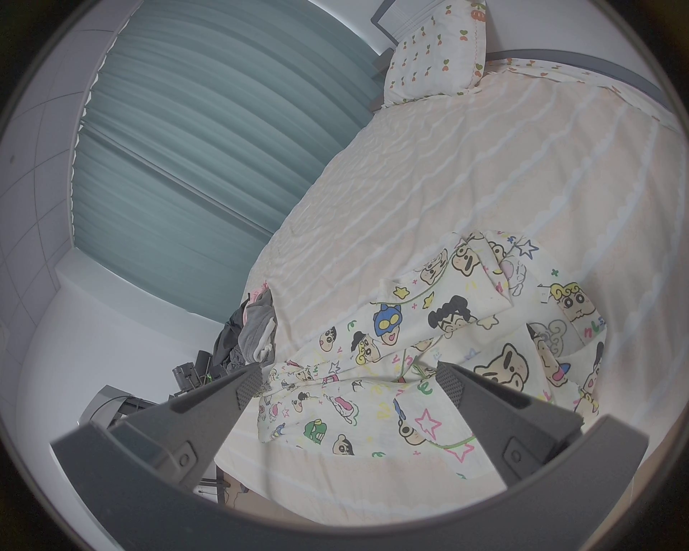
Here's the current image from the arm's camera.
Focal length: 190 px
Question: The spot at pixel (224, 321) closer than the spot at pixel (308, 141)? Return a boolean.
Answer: False

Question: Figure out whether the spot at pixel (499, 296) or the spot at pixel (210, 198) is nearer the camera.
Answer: spot at pixel (499, 296)

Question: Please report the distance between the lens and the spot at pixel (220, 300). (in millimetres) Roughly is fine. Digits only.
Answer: 2010

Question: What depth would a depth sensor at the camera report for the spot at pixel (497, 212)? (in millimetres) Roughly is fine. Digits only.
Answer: 192

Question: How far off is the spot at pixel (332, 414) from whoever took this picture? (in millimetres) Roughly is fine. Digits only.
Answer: 243

